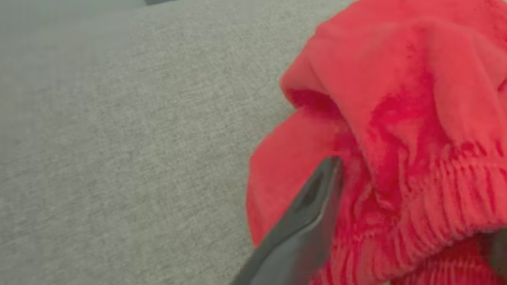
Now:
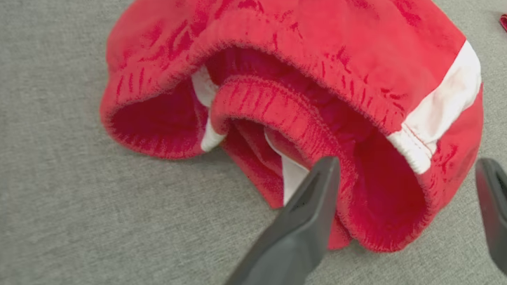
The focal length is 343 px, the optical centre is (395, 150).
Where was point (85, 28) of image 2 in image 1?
[197, 171]
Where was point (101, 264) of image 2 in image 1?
out of view
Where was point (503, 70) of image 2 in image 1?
out of view
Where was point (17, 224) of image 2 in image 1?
out of view
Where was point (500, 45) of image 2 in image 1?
out of view
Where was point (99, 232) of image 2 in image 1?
out of view
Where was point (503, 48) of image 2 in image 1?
out of view
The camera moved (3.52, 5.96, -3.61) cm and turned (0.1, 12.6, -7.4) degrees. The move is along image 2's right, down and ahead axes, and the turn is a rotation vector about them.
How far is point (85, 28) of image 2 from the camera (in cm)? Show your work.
Match in image 1: (197, 171)
Lens distortion: too large to triangulate
Estimated depth ≈ 17.2 cm
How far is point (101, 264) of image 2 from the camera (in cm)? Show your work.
Match in image 1: out of view, so can't triangulate
Estimated depth ≈ 12.5 cm
